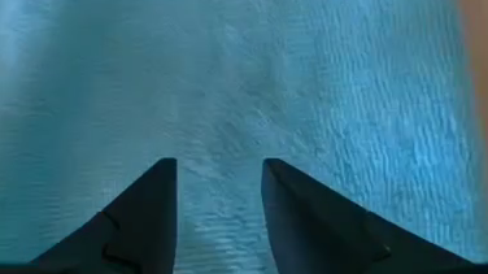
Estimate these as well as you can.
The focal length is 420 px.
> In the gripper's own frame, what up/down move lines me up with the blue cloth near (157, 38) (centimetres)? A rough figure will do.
Move 3 cm up.
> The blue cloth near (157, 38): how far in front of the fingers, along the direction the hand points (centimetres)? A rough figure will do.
4 cm in the pointing direction.
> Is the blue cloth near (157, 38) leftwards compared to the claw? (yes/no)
Yes
